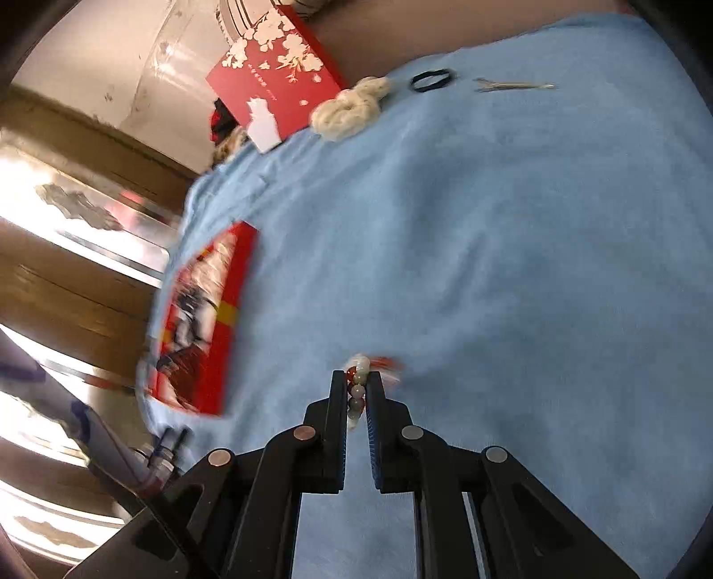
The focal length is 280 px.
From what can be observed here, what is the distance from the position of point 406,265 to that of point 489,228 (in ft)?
0.20

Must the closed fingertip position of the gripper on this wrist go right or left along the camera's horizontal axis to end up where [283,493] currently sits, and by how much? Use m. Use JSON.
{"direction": "left", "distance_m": 0.017}

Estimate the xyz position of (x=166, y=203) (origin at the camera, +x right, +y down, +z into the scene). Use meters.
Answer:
(-0.852, -0.478, 0.976)

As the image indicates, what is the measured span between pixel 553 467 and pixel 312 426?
11.3cm

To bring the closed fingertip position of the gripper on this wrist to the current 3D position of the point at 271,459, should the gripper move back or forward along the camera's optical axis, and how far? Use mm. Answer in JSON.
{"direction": "back", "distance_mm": 66}

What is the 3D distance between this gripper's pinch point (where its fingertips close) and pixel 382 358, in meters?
0.04

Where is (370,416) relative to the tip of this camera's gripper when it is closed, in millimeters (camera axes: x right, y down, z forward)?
(5, 1, -40)

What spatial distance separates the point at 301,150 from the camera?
36.6 centimetres

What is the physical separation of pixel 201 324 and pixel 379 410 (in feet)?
1.16

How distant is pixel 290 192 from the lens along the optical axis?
1.056 feet

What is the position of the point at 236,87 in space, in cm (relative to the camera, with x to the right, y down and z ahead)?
(-21.8, -41.3, 35.4)

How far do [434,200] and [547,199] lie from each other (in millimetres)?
82

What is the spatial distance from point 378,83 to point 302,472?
382mm

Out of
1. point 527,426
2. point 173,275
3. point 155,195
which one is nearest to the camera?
point 527,426

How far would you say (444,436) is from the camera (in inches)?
5.05

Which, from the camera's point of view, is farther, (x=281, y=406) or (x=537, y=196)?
(x=281, y=406)

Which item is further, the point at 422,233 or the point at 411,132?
the point at 411,132

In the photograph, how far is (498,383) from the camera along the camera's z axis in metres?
0.12

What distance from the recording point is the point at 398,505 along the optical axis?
0.12m

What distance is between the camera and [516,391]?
0.373ft

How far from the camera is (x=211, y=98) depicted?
0.70m

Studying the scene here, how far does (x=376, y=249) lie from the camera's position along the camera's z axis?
20.3 cm

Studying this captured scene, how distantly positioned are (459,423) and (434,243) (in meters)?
0.11

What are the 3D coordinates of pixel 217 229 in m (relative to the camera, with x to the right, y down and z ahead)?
(-0.269, -0.156, 0.483)

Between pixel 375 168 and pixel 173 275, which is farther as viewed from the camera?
pixel 173 275

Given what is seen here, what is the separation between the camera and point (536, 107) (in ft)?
0.47

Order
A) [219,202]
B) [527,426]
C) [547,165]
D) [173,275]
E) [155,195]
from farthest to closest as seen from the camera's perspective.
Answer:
[155,195], [173,275], [219,202], [547,165], [527,426]
